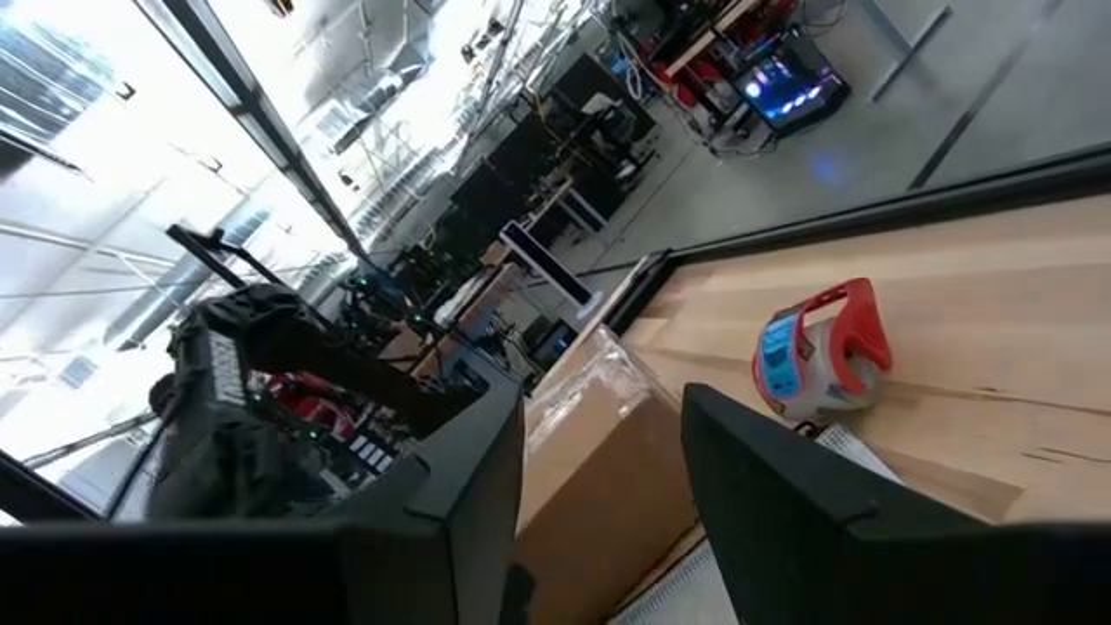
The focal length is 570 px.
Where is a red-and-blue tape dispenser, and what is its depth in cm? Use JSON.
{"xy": [820, 353], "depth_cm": 33.8}
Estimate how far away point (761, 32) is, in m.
3.797
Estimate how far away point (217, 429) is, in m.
0.333
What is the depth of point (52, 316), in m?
3.361
